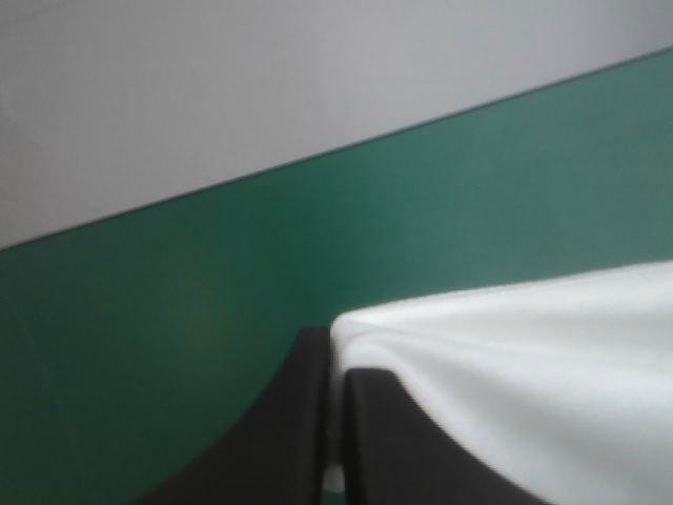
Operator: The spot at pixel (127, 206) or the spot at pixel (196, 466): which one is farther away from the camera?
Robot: the spot at pixel (127, 206)
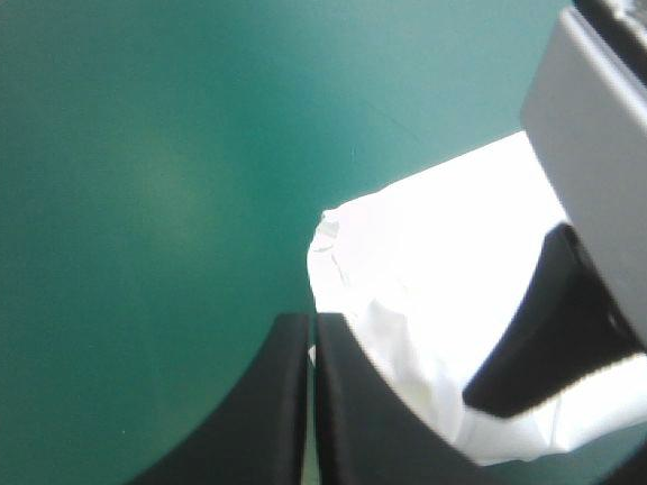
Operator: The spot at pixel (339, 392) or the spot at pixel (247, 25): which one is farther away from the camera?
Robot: the spot at pixel (247, 25)
